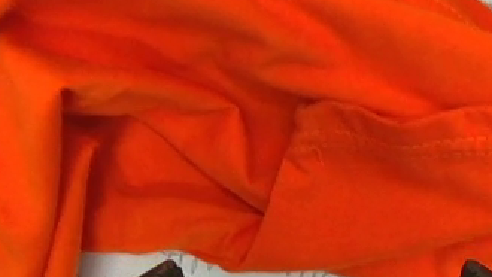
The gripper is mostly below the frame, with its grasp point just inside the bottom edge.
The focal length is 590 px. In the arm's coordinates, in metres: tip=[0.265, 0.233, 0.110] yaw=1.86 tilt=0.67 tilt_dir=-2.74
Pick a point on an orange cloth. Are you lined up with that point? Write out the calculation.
Orange cloth: pixel (103, 64)
Where the gripper would land if it went straight down: (338, 212)
Error right in the image ~ -0.082 m
Error up in the image ~ 0.053 m
Image right, in the arm's axes = (cos(yaw), sin(yaw)) = (cos(1.86), sin(1.86)) = (-0.285, 0.958)
Image up, in the arm's axes = (-sin(yaw), cos(yaw)) = (-0.958, -0.285)
Move = error right * image right + error up * image up = -0.082 * (-0.285, 0.958) + 0.053 * (-0.958, -0.285) = (-0.027, -0.094) m
New position = tip + move = (0.265, 0.233) + (-0.027, -0.094) = (0.238, 0.139) m
Distance to move = sqrt((-0.027)**2 + (-0.094)**2) = 0.098 m
Lined up (within 0.02 m)? 0.098 >= 0.02, so no
